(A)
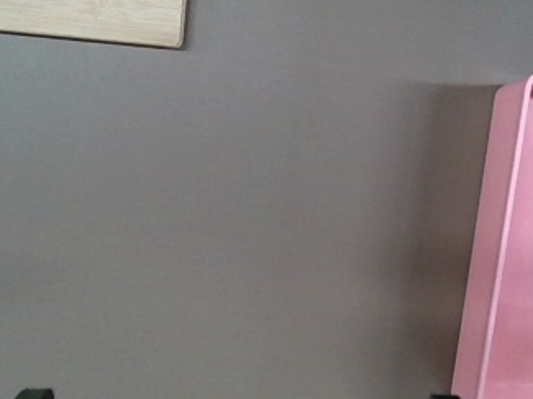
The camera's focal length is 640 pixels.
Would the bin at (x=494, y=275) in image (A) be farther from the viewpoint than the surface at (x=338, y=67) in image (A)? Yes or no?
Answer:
no
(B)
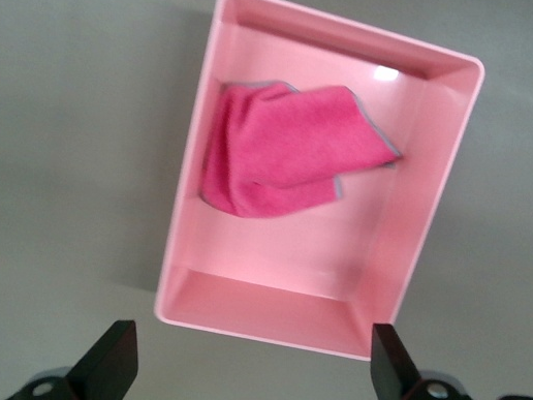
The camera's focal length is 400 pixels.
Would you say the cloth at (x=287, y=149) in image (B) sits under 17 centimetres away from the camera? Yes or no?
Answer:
no
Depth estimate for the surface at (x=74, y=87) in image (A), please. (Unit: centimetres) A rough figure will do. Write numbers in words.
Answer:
fifty-five centimetres
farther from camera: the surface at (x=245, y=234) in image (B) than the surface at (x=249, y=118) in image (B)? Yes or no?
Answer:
yes
